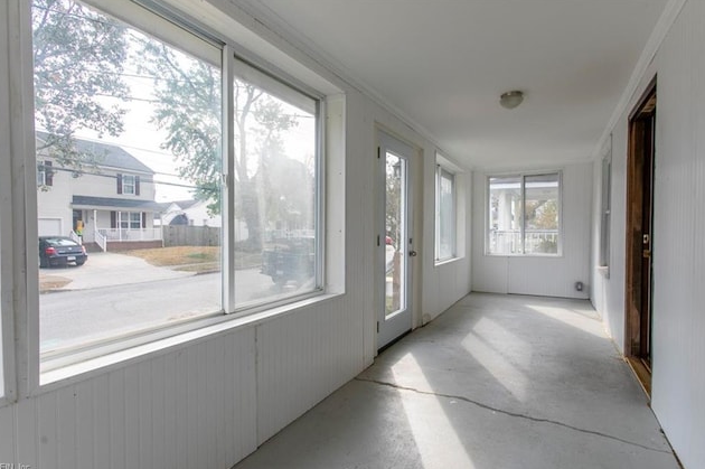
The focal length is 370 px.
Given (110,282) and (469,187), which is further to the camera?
(469,187)

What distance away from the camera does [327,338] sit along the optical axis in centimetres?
267

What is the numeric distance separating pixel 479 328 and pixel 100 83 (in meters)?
4.28

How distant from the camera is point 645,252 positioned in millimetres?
3131

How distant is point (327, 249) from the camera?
2.90 metres

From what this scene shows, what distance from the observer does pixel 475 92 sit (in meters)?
3.21

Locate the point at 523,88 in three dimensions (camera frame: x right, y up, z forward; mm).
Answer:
(1430, 1220, 3116)

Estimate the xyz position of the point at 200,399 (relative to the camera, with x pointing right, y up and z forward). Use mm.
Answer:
(-705, -764, 1715)

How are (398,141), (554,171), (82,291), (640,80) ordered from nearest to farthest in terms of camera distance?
1. (82,291)
2. (640,80)
3. (398,141)
4. (554,171)

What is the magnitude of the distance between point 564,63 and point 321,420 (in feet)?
9.65

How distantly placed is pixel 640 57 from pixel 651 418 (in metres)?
2.36

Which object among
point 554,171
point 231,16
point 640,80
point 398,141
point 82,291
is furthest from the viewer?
point 554,171

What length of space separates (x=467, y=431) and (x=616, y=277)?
258 cm

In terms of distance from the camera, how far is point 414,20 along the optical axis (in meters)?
2.10

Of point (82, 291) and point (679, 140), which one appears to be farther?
point (679, 140)

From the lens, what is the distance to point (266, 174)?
7.67 feet

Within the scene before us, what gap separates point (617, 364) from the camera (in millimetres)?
3291

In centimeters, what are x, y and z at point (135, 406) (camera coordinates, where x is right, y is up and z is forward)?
(-85, -67, 144)

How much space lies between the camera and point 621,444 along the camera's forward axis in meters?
2.06

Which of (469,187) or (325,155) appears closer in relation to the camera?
(325,155)

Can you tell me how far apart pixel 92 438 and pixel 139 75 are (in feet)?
4.75

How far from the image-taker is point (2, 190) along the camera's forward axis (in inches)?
43.8

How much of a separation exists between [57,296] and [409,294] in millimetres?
3365
